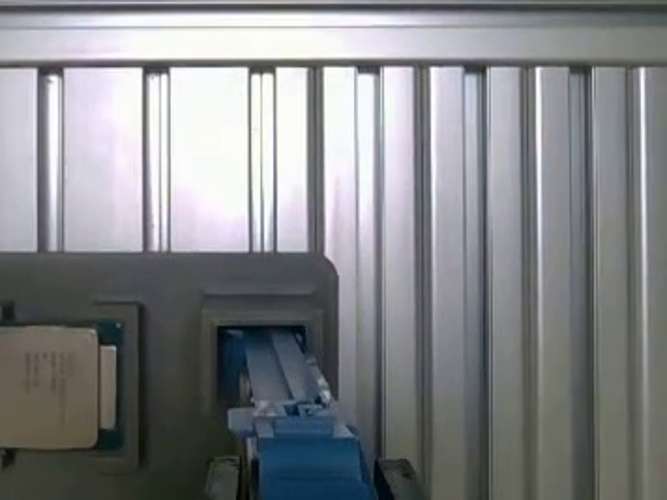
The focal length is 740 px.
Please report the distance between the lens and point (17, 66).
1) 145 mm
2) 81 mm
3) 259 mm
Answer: 3) 259 mm
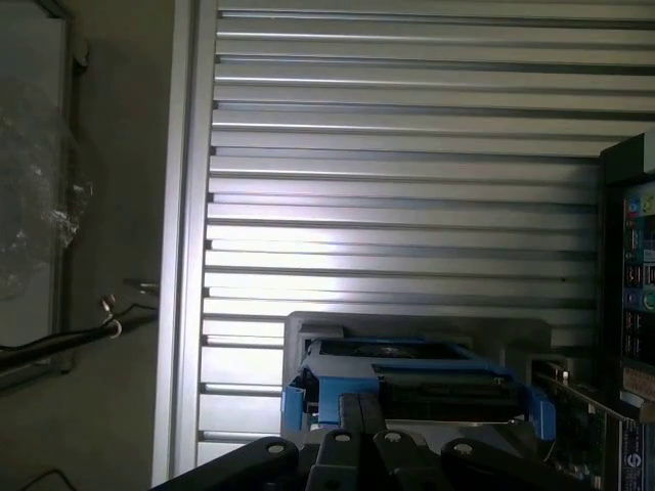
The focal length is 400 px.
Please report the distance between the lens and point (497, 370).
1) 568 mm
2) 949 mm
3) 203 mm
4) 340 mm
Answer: 3) 203 mm
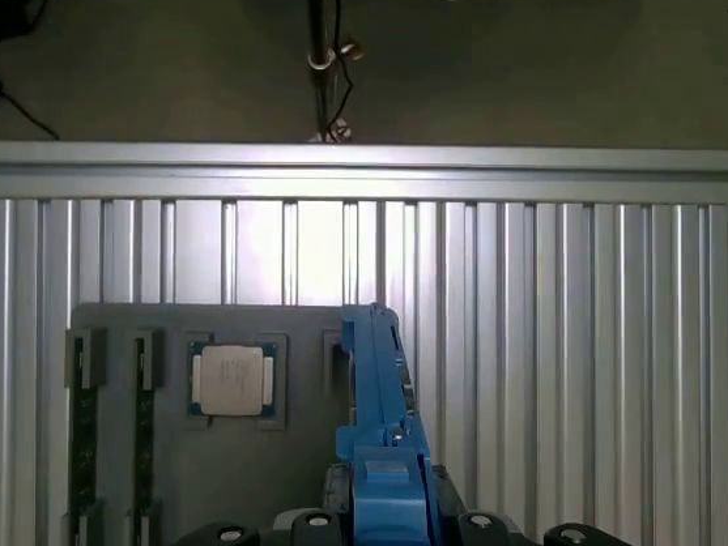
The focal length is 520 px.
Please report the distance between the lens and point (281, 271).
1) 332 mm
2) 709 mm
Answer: 1) 332 mm
